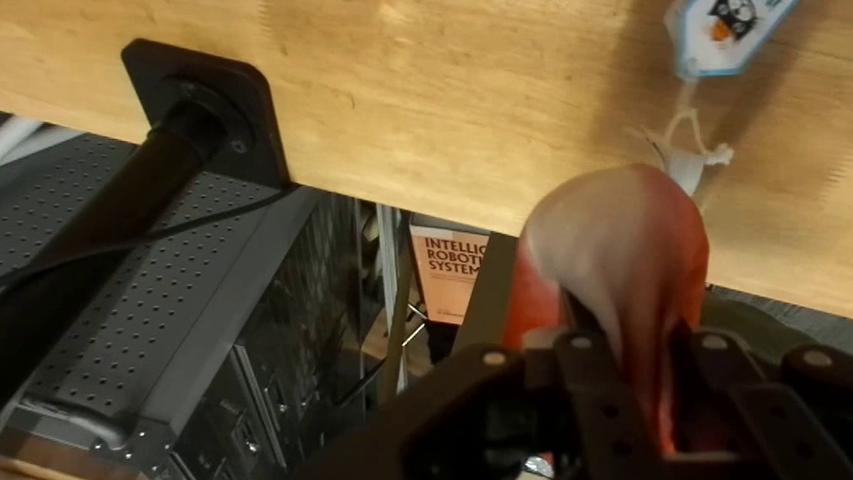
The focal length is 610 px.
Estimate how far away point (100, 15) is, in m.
0.31
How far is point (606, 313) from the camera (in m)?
0.14
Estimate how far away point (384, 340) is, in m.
2.04
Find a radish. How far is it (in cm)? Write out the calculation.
Location: (620, 237)
Opposite edges: (513, 281), (699, 316)
Size in the image = √((699 − 513)² + (316 − 281)²) = 189 px
Real size ≈ 5.2 cm
Distance = focal length × real size ÷ size in the image = 610 × 5.2 ÷ 189 = 16.8 cm
